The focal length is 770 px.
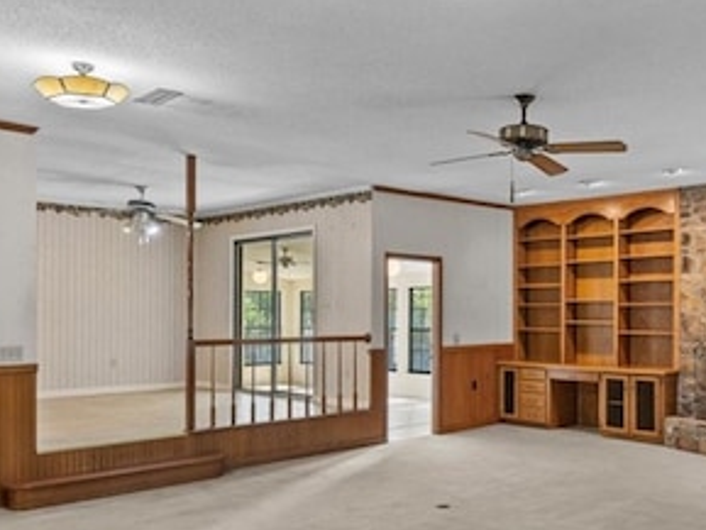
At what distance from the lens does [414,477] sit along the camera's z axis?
6872 mm

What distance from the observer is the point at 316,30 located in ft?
13.4

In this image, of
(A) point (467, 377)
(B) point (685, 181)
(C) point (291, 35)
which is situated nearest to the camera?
(C) point (291, 35)

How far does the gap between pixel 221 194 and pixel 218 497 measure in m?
4.65

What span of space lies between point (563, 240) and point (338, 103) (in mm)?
5332

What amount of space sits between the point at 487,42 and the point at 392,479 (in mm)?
4125

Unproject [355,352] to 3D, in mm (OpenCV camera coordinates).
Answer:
(60, 1023, 8935)

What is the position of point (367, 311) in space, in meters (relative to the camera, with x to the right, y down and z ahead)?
(0.20, 0.54, 8.90)

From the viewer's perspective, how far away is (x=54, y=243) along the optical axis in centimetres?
1142

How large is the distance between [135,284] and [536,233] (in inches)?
236

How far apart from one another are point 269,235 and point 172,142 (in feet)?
13.3

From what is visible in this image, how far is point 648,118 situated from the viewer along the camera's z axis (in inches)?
217

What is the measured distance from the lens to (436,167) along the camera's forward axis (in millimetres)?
7638

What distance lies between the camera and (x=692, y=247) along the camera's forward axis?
8.40 m

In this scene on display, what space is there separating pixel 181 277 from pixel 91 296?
4.82 feet

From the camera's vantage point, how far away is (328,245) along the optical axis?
31.6 feet

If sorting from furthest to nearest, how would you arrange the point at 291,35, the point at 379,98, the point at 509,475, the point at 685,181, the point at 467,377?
1. the point at 467,377
2. the point at 685,181
3. the point at 509,475
4. the point at 379,98
5. the point at 291,35

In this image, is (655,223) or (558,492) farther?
(655,223)

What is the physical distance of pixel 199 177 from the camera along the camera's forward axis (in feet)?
28.7

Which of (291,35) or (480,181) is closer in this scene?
(291,35)

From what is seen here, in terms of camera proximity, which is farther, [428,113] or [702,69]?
[428,113]

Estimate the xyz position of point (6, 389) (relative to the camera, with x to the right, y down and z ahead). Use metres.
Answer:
(-2.65, 0.99, 6.42)

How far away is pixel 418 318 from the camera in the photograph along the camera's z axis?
12.3 meters
